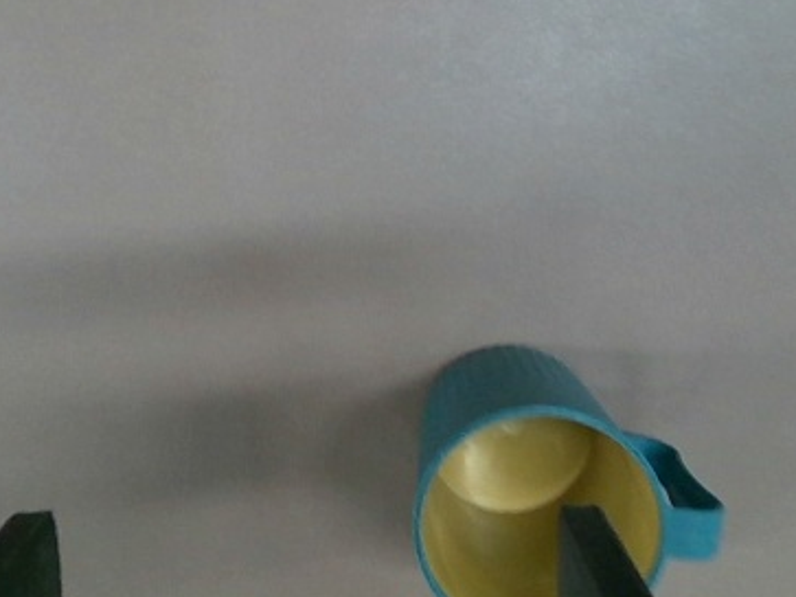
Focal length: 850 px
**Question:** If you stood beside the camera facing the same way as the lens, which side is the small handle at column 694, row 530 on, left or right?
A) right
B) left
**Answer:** A)

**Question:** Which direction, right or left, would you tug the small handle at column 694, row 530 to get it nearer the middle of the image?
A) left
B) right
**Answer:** A)

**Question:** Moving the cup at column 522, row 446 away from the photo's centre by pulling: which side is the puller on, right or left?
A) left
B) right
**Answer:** B)

